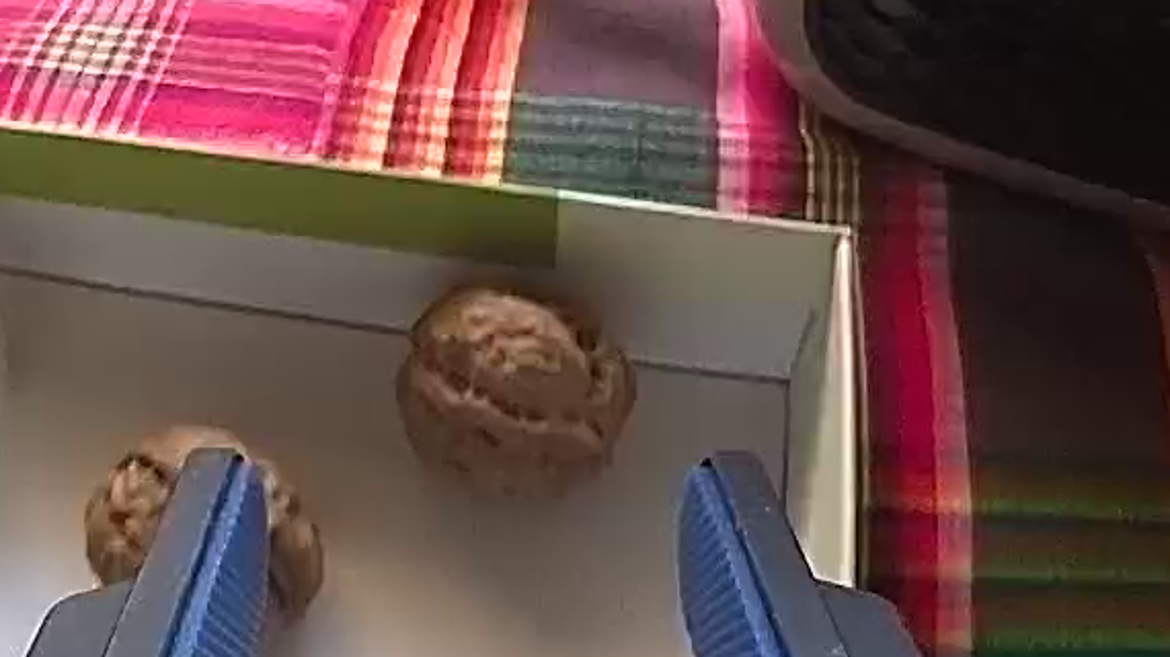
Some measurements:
The span of the walnut at (522,389) from edge to edge is 28 mm.
The walnut at (522,389) appears at a camera distance of 149 mm.
